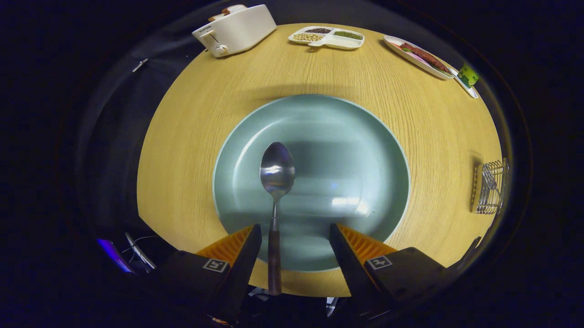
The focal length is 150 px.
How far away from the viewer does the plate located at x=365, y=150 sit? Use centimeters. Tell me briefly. Its depth is about 14.7 cm.
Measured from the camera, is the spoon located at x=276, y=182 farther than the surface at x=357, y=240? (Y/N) Y.
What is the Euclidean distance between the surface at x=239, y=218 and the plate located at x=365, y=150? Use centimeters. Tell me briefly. They're about 16.4 cm apart.
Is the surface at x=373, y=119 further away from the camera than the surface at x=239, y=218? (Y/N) N.
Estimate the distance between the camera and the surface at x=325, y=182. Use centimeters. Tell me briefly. The surface at x=325, y=182 sits about 15.3 cm away.
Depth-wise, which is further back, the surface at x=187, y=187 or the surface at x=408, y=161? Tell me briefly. It's the surface at x=187, y=187.
